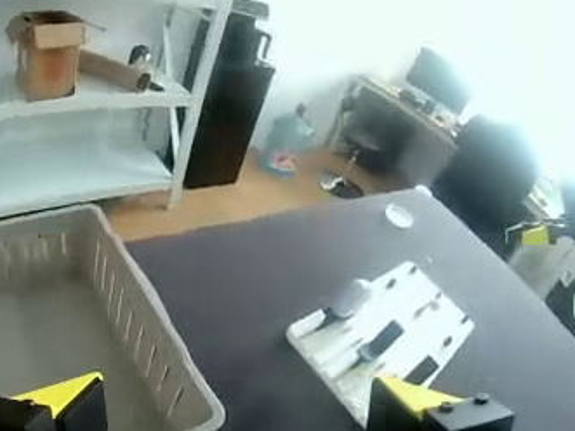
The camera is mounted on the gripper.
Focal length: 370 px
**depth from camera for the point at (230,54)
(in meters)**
Its depth is about 1.61 meters.

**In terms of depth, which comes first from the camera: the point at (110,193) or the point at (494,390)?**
The point at (494,390) sits closer.

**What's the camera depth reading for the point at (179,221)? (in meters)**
I'd say 1.65 meters.

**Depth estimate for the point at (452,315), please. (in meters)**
It's 0.51 meters away.

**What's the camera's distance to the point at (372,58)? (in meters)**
I'd say 2.68 meters.

